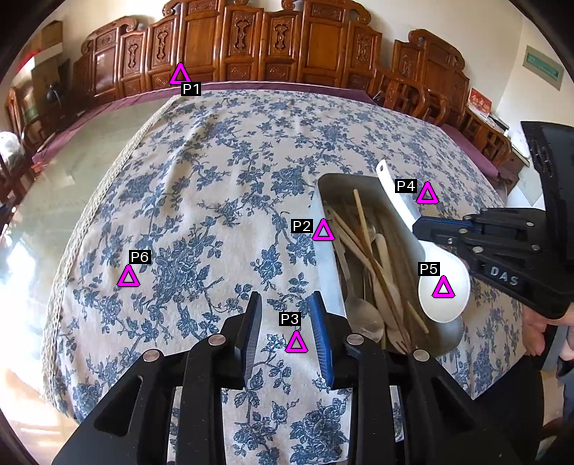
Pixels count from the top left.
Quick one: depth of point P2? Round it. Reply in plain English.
The photo places point P2 at a depth of 8in.
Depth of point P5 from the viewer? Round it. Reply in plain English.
Point P5 appears at a camera distance of 6in.
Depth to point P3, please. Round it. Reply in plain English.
The camera sees point P3 at a depth of 7in.
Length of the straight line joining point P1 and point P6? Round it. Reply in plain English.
The distance of point P1 from point P6 is about 52in.
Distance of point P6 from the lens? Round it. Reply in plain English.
Looking through the camera, point P6 is about 8in away.
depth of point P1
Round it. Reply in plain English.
Seen from the camera, point P1 lies at a depth of 35in.
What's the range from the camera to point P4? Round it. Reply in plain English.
Relative to the camera, point P4 sits at a depth of 13in.
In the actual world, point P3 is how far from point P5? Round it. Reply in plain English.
From point P3 to point P5 it is 5in.
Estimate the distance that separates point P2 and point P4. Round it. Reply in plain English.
Taking depth into account, point P2 and point P4 are 11in apart.
